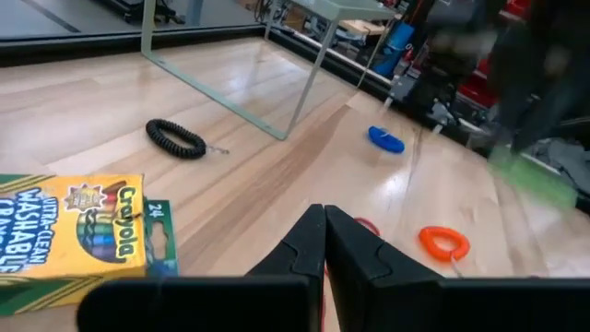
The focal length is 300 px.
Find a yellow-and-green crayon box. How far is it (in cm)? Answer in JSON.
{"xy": [72, 236], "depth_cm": 15.6}
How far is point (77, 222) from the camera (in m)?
0.163
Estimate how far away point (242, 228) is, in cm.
23.2
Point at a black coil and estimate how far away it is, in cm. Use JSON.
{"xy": [157, 125], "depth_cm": 27.9}
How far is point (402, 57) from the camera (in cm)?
341.7
